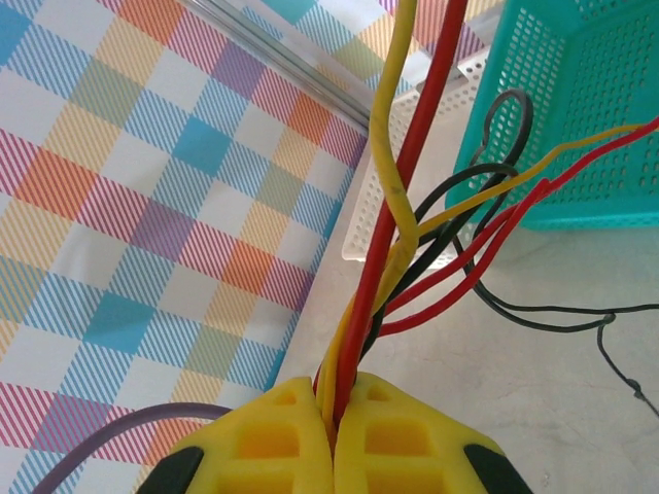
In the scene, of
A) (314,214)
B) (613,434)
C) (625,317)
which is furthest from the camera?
(314,214)

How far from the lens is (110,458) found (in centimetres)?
67.5

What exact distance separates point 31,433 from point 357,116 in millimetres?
843

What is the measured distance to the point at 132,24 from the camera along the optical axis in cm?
69.1

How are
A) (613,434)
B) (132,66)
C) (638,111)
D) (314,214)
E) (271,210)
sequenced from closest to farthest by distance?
(613,434)
(638,111)
(132,66)
(271,210)
(314,214)

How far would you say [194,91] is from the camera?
74.7 centimetres

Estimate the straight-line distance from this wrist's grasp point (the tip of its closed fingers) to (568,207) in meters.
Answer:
0.305

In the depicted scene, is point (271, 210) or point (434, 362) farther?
point (271, 210)

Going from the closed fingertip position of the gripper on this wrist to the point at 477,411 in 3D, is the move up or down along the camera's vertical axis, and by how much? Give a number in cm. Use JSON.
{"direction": "down", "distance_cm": 13.7}

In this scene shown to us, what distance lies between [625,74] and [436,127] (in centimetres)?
28.1

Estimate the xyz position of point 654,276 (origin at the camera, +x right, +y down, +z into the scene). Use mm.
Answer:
(284, 24, 345)

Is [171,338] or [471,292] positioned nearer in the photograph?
[471,292]

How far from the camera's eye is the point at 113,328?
677mm

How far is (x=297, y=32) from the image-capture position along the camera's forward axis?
762 mm

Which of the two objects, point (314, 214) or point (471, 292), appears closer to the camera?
point (471, 292)

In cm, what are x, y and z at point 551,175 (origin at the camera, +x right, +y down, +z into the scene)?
(26.1, -8.4, 46.3)

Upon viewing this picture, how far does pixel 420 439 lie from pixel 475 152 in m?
0.419

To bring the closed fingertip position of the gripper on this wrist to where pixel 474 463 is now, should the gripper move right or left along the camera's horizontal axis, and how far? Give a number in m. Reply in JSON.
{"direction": "right", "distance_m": 0.020}

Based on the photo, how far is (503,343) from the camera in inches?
17.04

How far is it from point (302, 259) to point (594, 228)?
0.566 metres

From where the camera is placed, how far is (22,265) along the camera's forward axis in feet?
2.006

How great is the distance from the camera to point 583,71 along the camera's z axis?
487 millimetres

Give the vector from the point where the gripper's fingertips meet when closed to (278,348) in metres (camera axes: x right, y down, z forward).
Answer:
(-0.097, 0.172, 0.745)

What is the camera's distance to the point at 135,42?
69.4 centimetres

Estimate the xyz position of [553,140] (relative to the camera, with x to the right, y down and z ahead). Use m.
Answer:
(0.272, -0.129, 0.477)

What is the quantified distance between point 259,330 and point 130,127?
1.460 ft

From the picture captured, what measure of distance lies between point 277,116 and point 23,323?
57.7cm
